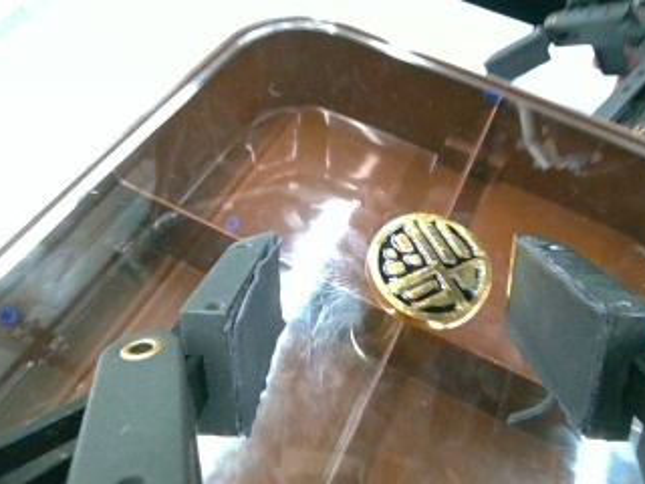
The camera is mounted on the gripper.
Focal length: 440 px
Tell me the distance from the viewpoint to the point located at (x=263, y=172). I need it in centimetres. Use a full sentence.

From where the picture was taken, the point located at (x=263, y=172) is about 24.7 cm away.

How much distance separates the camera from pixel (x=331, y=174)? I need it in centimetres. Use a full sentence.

The camera is separated from pixel (x=331, y=174) by 24.8 cm.

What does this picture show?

The picture shows the dark grey jaws of a gripper on either side of a round, patterned gold object, with a shiny brown see-through container below.

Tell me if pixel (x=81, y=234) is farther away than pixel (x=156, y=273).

no

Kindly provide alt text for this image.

A round gold and black object sits between dark gripper jaws over a transparent brown container.

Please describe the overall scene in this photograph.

A round gold object with a black-and-gold raised pattern is positioned between two dark grey gripper jaws. Beneath it is a glossy, transparent brown container with rounded corners, which reflects bright light. The surface beyond the container is white, and part of another dark mechanical device is visible at the upper right.

